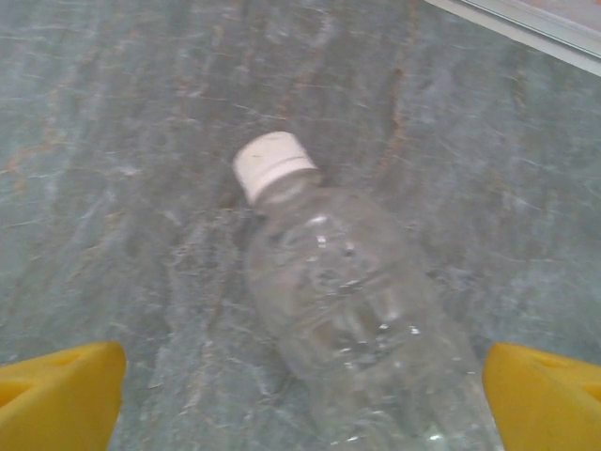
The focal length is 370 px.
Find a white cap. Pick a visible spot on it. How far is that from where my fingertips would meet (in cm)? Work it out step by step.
Where the fingertips would meet: pixel (305, 360), depth ≈ 9.3 cm
White cap: pixel (274, 155), depth ≈ 14.5 cm
Forward = object depth − fingertip depth = 14.5 − 9.3 = 5.2 cm
Right of the fingertips ≈ -1.2 cm
Down from the fingertips ≈ -6.2 cm
Distance = √(forward² + right² + down²) = √(5.2² + (-1.2)² + (-6.2)²) = 8.2 cm
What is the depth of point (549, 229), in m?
0.163
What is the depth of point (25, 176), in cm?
22.1
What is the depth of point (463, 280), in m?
0.165
